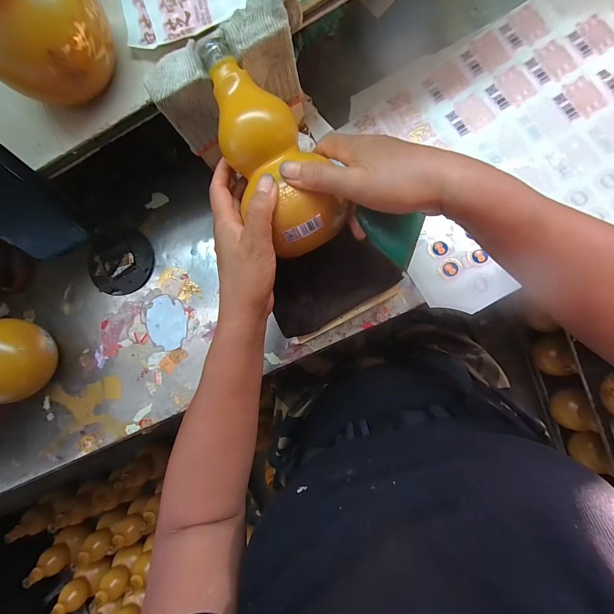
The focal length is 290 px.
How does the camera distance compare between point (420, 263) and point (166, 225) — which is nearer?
point (420, 263)

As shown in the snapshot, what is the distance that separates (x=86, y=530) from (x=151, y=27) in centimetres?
114.6

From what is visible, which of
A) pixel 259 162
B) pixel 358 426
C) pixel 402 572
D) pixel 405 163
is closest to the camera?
pixel 402 572

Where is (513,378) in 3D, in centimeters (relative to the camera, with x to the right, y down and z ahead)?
(60.2, 20.9, 85.8)

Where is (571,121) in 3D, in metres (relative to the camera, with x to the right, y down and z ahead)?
(0.297, -0.208, 0.330)

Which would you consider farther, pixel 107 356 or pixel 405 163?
pixel 107 356

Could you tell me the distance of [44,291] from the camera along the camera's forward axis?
0.41 metres

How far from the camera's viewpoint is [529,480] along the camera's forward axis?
17.6 centimetres

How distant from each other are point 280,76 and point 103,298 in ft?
1.12

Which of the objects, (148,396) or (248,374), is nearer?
(248,374)

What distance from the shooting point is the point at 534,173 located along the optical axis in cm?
33.2

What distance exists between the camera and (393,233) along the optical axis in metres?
0.24

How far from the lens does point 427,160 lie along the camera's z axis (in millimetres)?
201

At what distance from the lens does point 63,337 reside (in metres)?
0.40

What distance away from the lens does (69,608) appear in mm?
735

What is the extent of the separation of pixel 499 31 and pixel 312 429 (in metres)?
0.53

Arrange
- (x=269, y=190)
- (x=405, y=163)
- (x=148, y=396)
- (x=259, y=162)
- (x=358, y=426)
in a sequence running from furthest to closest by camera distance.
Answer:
(x=148, y=396) > (x=358, y=426) > (x=259, y=162) > (x=269, y=190) > (x=405, y=163)

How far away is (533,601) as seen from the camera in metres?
0.14

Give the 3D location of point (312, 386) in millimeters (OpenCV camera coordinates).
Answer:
(8, 119, 440)

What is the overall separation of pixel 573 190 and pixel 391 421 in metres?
0.32

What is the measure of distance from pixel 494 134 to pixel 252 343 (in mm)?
364

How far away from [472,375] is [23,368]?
570mm

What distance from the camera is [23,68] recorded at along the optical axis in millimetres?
226
